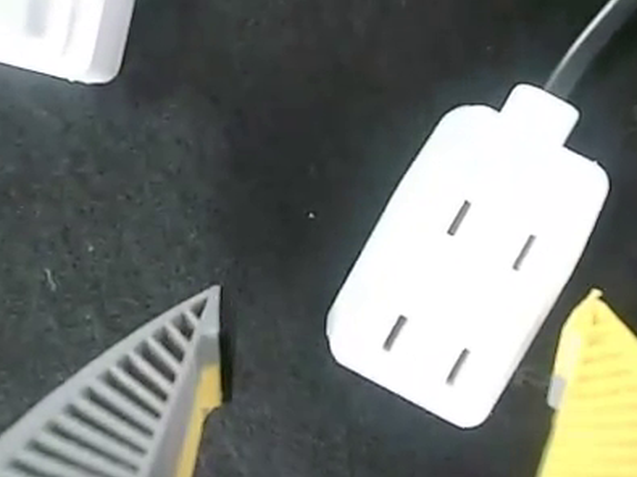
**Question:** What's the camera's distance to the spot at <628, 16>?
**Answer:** 5.4 in

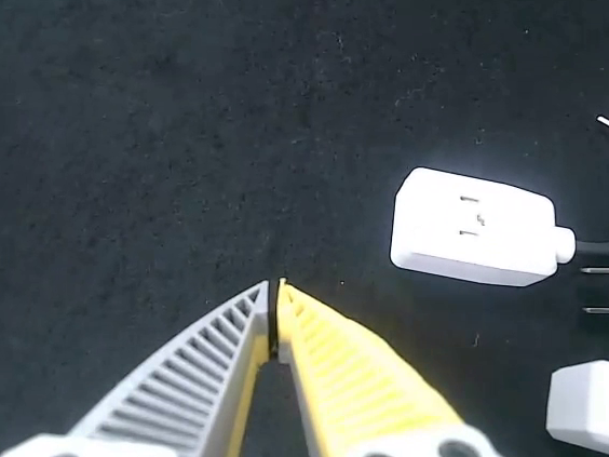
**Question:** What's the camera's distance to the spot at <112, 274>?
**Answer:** 6.7 in

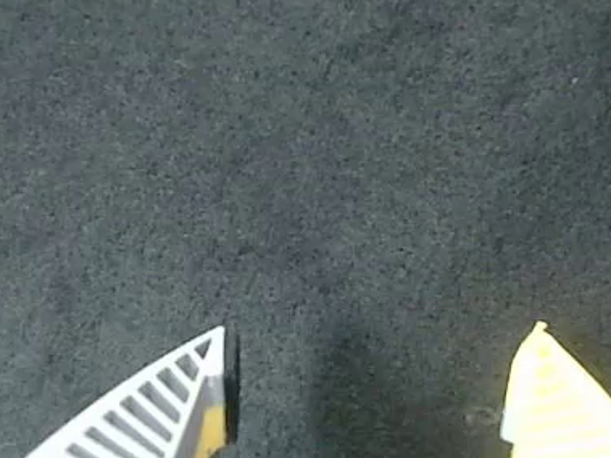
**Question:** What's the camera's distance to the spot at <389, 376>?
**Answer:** 5.5 in

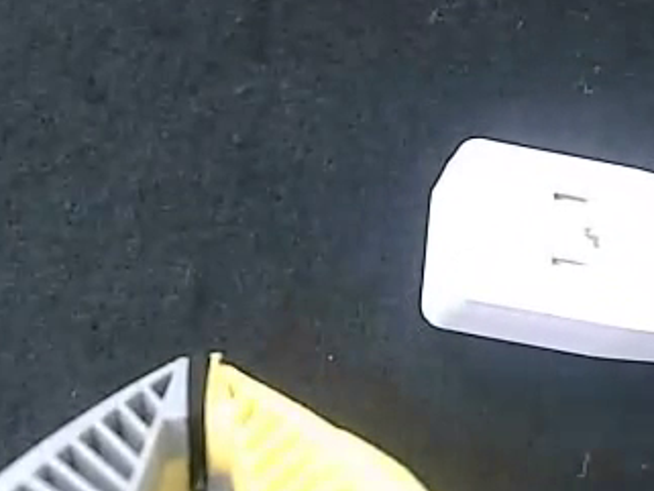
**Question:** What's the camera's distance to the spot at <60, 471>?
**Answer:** 3.9 in

